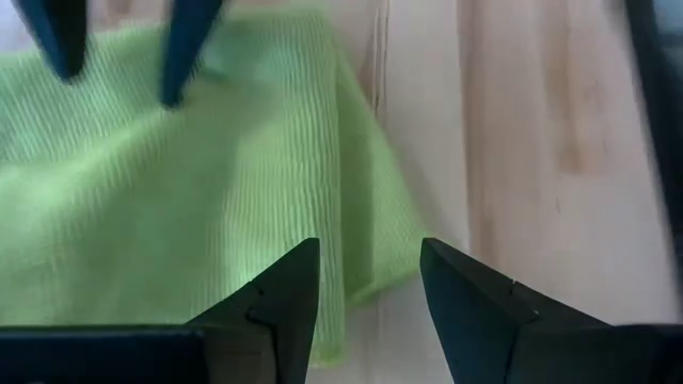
Input: How far back from the lens is the lime green towel at (160, 198) in centimetres? Answer in JSON.
Output: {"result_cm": 14.5}
Input: Check whether the lime green towel at (160, 198) lies right of the TCP. Answer in JSON.
Output: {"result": false}
